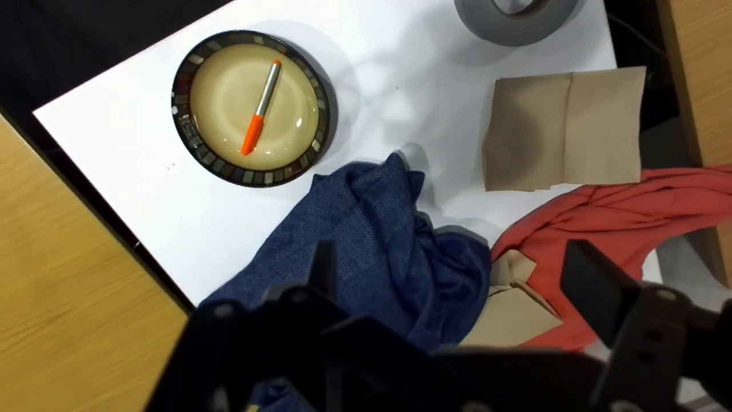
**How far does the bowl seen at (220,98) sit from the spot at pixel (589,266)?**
53.6cm

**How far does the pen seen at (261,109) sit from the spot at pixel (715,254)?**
82.3cm

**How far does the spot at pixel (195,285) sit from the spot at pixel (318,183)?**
28.3cm

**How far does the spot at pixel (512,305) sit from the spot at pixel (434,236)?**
17.8cm

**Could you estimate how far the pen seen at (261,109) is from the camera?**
57.6cm

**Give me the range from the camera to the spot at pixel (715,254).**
75.8cm

